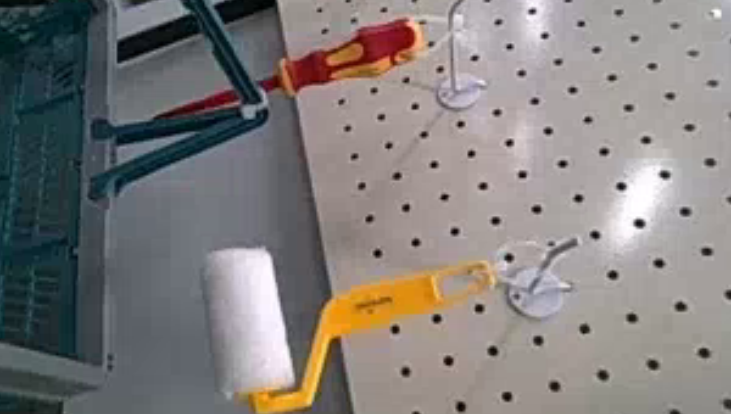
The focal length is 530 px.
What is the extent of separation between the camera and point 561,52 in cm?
43.1

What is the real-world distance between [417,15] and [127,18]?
1.090 ft

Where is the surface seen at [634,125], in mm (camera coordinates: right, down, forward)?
(191, -58, 391)

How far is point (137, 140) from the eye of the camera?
0.341m

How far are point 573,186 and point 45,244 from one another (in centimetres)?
35.2

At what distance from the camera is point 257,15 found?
1.864 ft

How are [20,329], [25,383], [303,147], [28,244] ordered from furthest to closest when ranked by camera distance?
1. [303,147]
2. [28,244]
3. [20,329]
4. [25,383]

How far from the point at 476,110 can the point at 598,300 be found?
0.168 meters

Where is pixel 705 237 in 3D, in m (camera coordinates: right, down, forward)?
(0.215, 0.020, 0.350)

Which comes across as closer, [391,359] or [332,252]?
[391,359]

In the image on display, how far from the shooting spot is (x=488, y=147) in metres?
0.407

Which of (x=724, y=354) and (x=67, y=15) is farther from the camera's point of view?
(x=67, y=15)

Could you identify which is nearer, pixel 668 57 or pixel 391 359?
pixel 391 359

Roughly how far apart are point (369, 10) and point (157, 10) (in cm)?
24.9

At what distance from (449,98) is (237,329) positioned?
0.259m

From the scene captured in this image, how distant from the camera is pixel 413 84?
448 millimetres

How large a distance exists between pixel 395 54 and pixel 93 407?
1.227 ft

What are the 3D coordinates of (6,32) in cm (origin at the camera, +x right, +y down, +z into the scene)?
(-28.3, -13.8, 39.4)

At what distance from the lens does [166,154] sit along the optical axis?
0.323 metres

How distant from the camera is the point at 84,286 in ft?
0.951

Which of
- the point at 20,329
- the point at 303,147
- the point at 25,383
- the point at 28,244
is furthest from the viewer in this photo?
the point at 303,147

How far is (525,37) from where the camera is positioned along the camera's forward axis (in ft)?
1.456

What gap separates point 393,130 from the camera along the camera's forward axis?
0.432 metres
